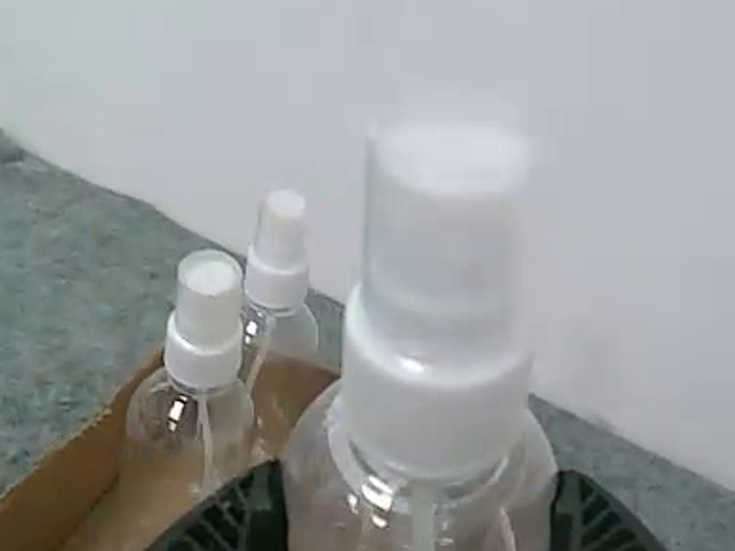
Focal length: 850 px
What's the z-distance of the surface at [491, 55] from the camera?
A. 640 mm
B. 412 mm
B

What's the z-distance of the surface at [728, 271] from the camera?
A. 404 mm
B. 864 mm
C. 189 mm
A

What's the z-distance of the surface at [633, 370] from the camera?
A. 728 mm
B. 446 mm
B

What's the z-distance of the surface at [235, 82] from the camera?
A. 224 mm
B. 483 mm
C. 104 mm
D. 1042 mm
B

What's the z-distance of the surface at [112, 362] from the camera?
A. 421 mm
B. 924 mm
A

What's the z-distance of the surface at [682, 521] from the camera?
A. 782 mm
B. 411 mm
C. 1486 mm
B

